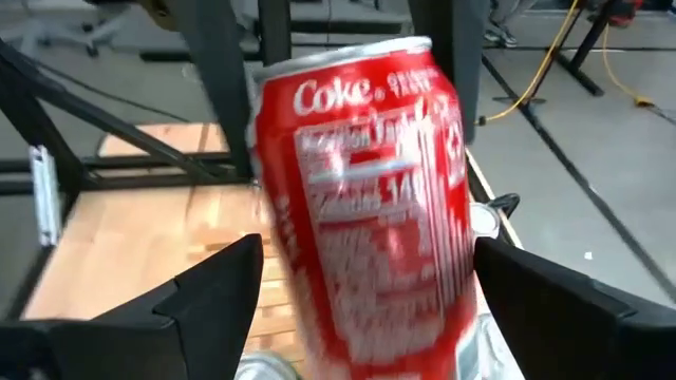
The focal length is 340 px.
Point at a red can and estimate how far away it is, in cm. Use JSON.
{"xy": [355, 132], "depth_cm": 8.5}
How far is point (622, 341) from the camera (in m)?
0.057
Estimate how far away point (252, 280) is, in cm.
9.4
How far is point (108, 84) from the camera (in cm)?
219.2
